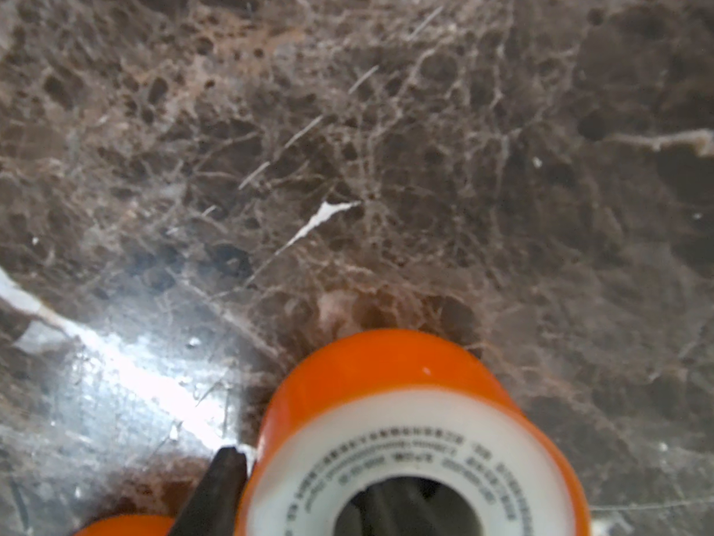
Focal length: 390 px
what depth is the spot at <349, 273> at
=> 9.6 cm
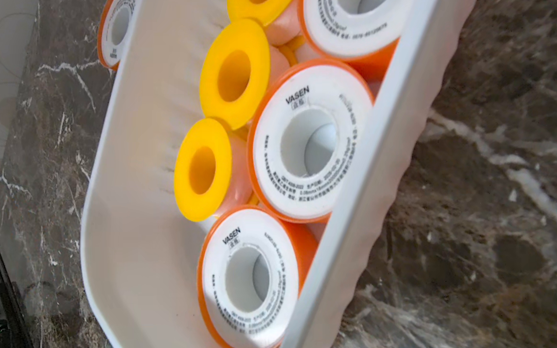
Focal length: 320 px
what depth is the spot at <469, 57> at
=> 14.1 cm
